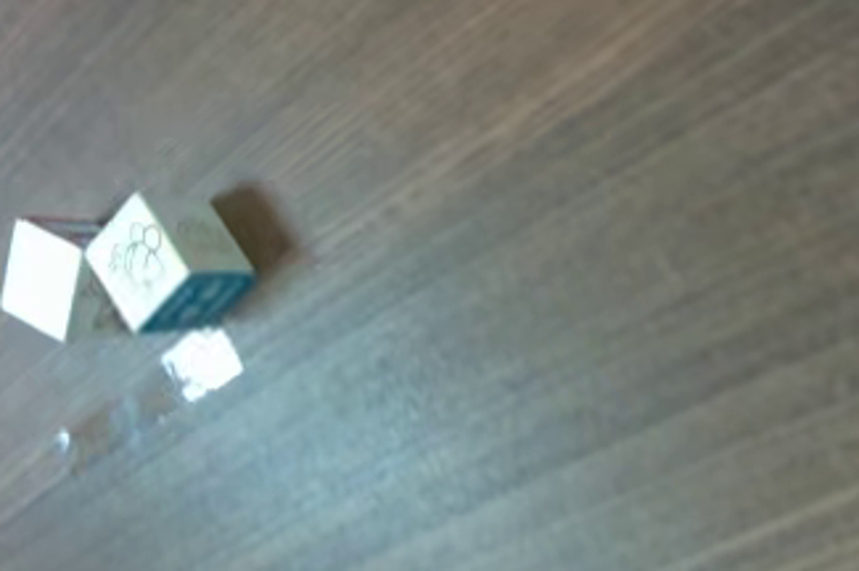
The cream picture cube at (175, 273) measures 1.6 inches across.
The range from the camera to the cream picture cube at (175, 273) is 9.6 inches.
